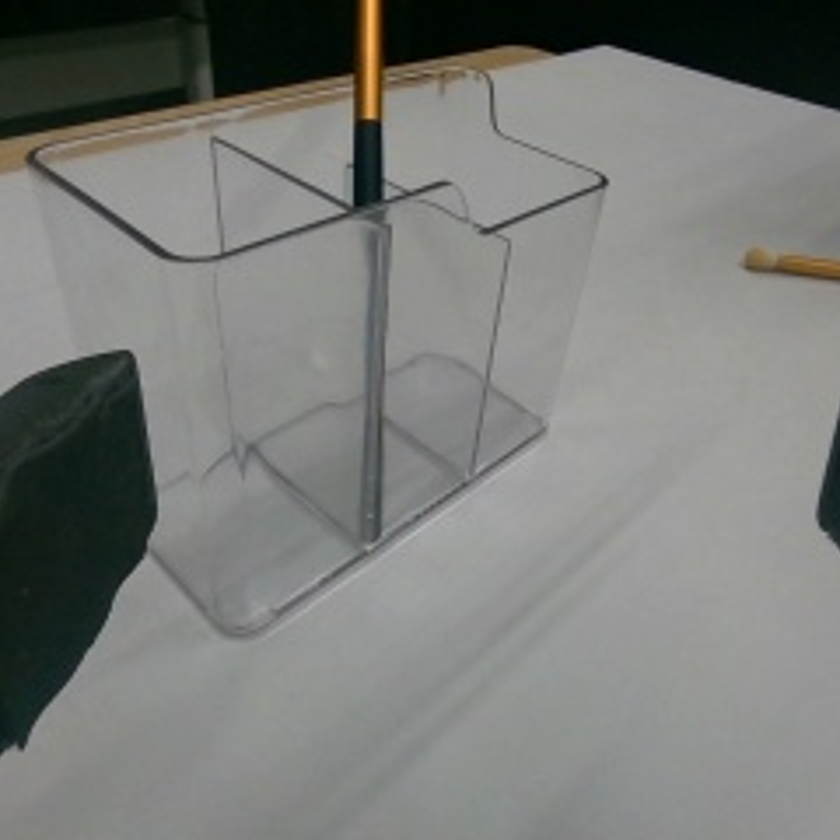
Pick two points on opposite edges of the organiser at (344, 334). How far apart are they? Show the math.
True span ≈ 11.6 cm
Opposite edges: (298, 97), (406, 529)
Apparent span = √((406 - 298)² + (529 - 97)²) = 445 px
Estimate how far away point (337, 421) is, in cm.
16.5
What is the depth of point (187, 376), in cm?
13.2
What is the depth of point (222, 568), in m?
0.167
